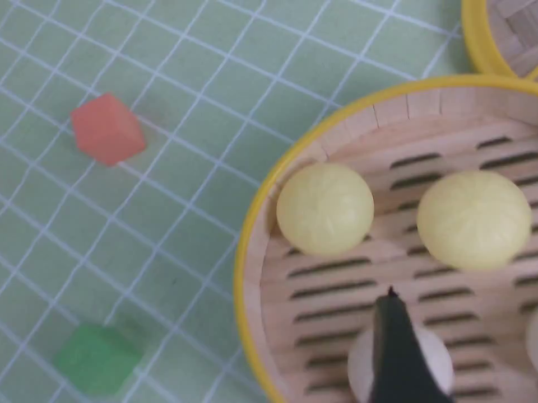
To tow the yellow bun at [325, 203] farther from the green cube at [96, 359], which way should the robot drag it, left or right? Right
Suppose the image were accidentally flipped horizontally. Would the yellow bun then show up to the right or left of the green cube at [96, 359]? Left
